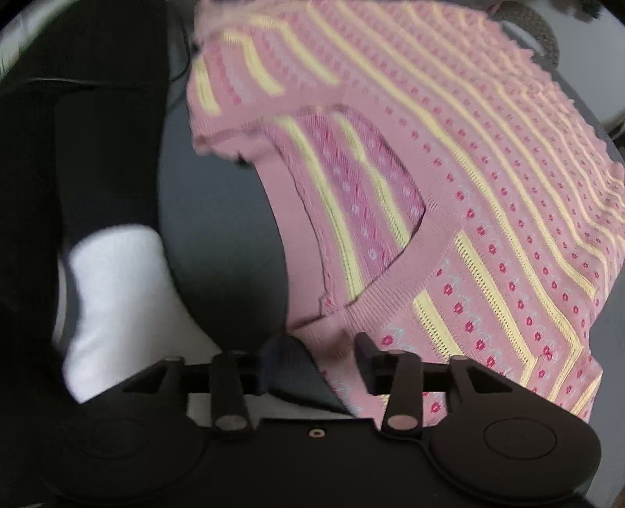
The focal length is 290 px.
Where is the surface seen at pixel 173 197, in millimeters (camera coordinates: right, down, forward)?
(-116, -64, 212)

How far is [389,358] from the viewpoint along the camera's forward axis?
104 millimetres

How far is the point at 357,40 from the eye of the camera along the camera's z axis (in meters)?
0.250

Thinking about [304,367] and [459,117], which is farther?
[459,117]

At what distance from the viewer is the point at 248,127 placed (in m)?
0.220

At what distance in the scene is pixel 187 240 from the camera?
0.205 metres

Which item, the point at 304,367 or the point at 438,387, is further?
the point at 304,367

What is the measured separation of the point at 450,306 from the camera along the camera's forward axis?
0.637 ft

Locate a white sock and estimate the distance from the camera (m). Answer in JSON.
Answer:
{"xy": [117, 296], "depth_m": 0.150}

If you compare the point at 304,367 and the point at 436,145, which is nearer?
the point at 304,367

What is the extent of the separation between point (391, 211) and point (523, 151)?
182mm

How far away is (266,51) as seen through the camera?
23.5 cm

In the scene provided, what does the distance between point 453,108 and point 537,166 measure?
0.110 metres

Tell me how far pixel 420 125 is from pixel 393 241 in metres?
0.118

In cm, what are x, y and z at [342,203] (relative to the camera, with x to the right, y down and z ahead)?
(1.9, -5.2, 20.9)

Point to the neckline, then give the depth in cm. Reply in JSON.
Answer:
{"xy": [390, 273], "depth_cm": 20.0}

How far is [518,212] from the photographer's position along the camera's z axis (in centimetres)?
21.3

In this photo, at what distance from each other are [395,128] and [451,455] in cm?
24.4

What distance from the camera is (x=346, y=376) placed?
179 millimetres

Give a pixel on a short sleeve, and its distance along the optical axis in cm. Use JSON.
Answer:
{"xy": [234, 97], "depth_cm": 22.4}
